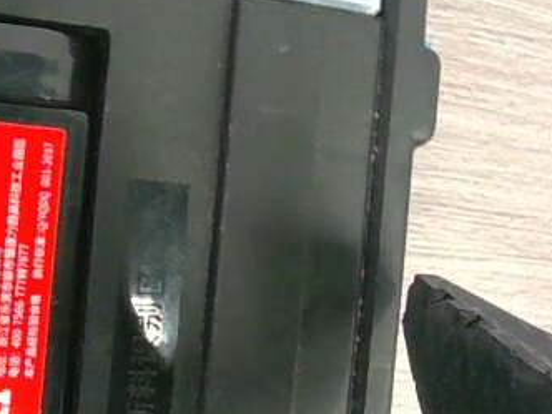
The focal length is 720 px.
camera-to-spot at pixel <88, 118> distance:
13.8 centimeters
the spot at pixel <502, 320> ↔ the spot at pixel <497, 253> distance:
31.6 centimeters
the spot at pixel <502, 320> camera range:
11.1 centimeters
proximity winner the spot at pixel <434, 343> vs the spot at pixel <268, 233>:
The spot at pixel <434, 343>
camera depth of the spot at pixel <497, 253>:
41.4 centimeters
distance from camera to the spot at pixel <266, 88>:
15.0 centimeters
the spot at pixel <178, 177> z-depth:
14.5 centimeters
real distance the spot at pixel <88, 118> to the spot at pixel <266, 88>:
3.7 centimeters
